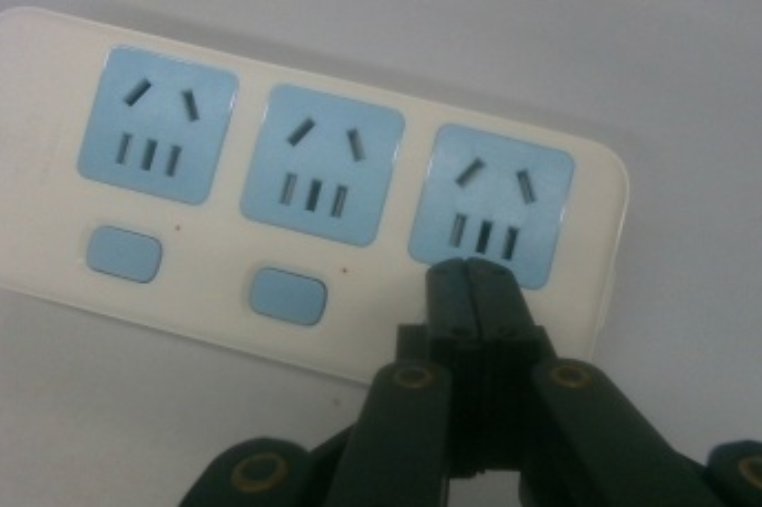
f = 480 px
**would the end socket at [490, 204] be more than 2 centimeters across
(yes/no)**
yes

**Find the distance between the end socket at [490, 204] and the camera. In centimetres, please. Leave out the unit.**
11.4

